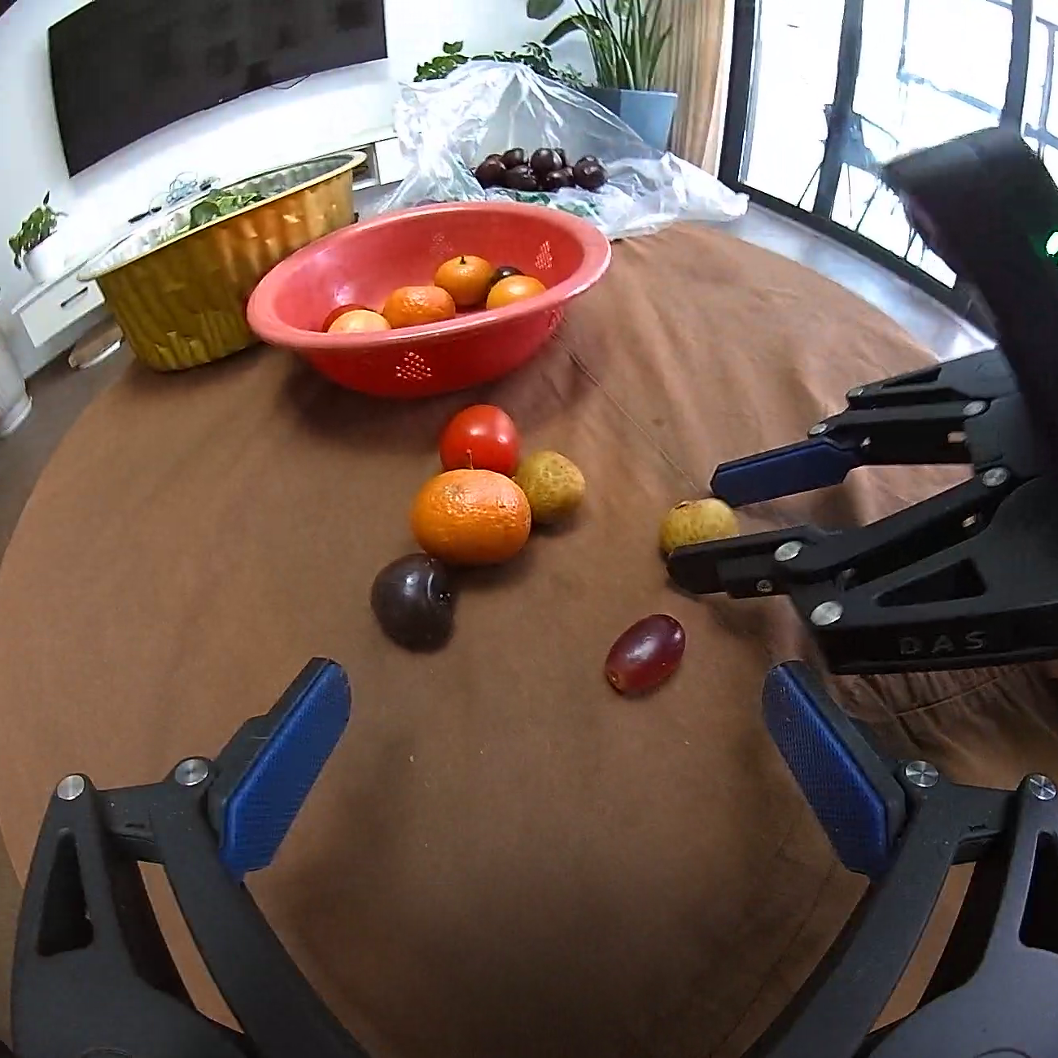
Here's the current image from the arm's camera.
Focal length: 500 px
Q1. Which one's further back, the gold foil tray or the dark plum?
A1. the gold foil tray

Q2. Tell me the actual length of the red grape.
A2. 2.9 cm

Q3. In terms of depth, which comes first from the camera: the yellow-brown pear or the brown cloth?
A3. the brown cloth

